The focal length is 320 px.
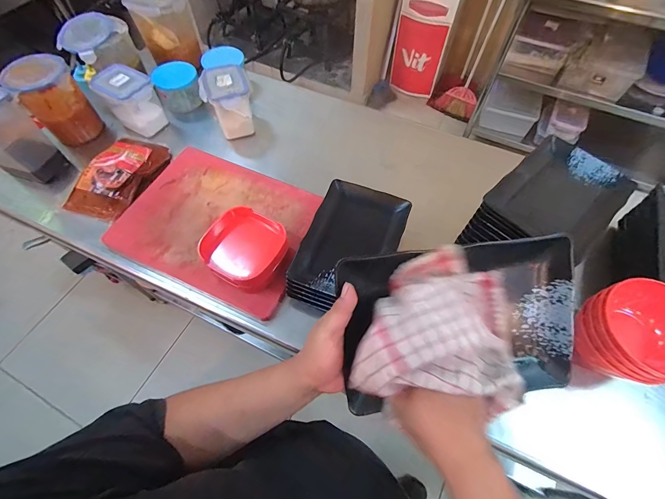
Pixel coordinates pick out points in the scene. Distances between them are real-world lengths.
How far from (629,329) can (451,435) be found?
44.8cm

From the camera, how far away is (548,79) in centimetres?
154.3

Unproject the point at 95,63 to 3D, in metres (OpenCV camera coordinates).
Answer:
(-0.585, -0.458, 0.795)

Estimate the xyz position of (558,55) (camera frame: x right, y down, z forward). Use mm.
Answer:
(1021, -872, 1454)

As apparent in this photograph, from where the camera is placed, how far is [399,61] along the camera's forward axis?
6.527 ft

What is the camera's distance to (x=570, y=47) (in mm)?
1397

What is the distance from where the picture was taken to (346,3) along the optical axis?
191.5 centimetres

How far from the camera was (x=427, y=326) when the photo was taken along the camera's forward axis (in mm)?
290

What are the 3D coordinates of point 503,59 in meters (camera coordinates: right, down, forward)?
(0.787, -0.875, 1.487)

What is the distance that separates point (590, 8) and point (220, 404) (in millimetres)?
1863

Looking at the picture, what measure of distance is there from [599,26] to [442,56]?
77.0cm

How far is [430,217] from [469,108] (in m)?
1.445

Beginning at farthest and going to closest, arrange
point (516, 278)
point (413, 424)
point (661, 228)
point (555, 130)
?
1. point (555, 130)
2. point (661, 228)
3. point (516, 278)
4. point (413, 424)

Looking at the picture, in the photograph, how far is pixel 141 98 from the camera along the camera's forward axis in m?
0.778

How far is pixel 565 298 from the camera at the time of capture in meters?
0.344

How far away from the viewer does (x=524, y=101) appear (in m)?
1.667

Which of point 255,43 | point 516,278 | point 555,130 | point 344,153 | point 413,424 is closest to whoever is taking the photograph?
point 413,424

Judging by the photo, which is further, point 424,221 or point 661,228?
point 424,221

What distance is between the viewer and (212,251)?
24.59 inches

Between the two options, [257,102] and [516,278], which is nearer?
[516,278]

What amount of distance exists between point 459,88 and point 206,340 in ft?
6.526

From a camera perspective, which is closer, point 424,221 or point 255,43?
point 424,221

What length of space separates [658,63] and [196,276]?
2.104 meters
